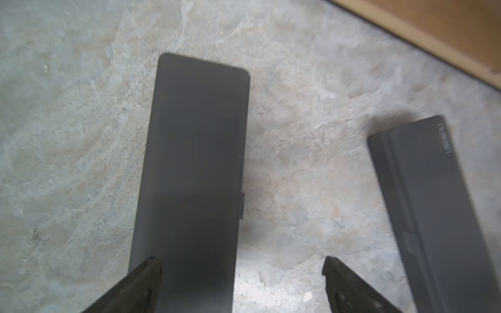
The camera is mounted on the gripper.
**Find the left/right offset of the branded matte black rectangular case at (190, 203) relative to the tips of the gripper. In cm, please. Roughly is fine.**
4 cm to the left to line up with the branded matte black rectangular case at (190, 203).

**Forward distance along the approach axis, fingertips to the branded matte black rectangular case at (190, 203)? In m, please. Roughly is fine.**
Looks like 0.03 m.

